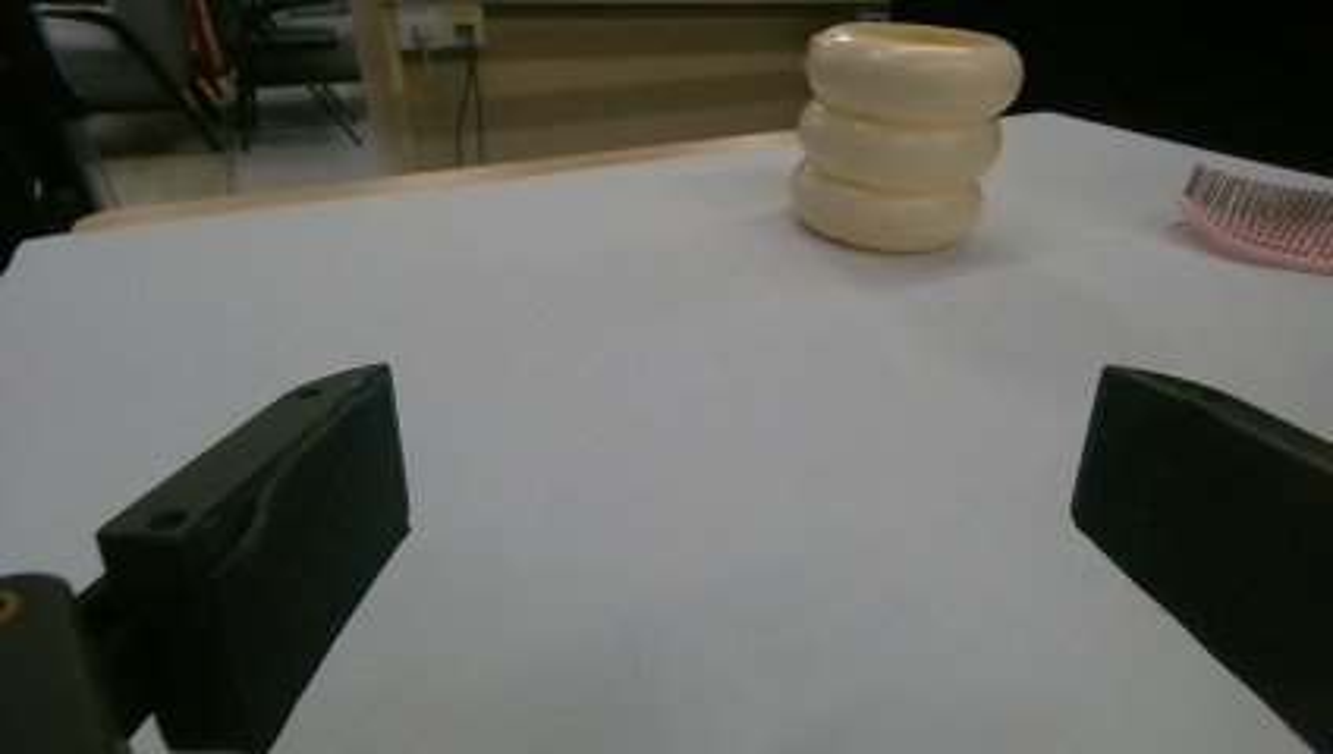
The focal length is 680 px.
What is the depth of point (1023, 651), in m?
0.161
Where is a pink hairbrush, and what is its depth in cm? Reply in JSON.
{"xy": [1265, 221], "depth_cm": 38.1}
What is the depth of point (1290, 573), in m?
0.068
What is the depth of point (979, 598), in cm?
17.3
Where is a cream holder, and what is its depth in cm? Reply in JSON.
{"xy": [913, 86], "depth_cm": 30.7}
